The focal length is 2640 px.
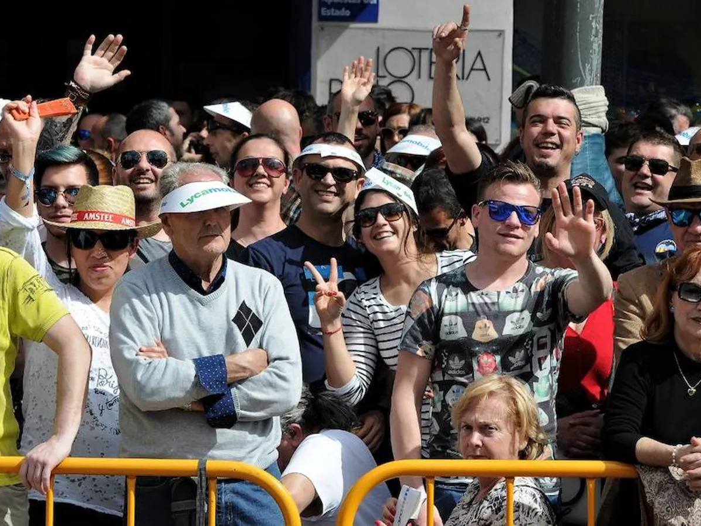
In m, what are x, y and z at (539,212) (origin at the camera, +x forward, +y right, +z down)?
(10.22, 0.73, -0.20)

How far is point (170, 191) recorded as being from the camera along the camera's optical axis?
11.1m

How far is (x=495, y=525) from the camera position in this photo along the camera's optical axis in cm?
913

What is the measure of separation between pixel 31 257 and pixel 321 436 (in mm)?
1368

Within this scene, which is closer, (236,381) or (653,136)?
(236,381)

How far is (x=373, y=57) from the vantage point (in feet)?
74.5

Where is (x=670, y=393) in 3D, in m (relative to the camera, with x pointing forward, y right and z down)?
(9.33, 1.13, 0.46)

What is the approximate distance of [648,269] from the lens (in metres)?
10.6

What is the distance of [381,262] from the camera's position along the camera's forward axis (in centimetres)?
1167

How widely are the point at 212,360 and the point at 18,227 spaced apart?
4.31 feet

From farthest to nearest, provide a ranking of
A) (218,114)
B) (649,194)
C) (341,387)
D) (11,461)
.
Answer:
(218,114) → (649,194) → (341,387) → (11,461)

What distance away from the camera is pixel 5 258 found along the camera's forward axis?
9767 millimetres

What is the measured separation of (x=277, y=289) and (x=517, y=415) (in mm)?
1321

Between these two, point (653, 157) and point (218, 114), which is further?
point (218, 114)

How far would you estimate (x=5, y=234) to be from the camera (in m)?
10.6

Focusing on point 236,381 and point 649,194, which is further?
point 649,194

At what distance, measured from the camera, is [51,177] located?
12.0 m

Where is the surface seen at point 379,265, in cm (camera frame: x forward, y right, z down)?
(1210, 13, 1)

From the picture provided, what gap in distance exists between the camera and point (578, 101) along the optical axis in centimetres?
1444

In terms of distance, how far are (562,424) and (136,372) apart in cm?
188

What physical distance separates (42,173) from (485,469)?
3.80 metres

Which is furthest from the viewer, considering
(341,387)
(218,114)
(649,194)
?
(218,114)

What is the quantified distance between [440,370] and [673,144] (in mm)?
4328
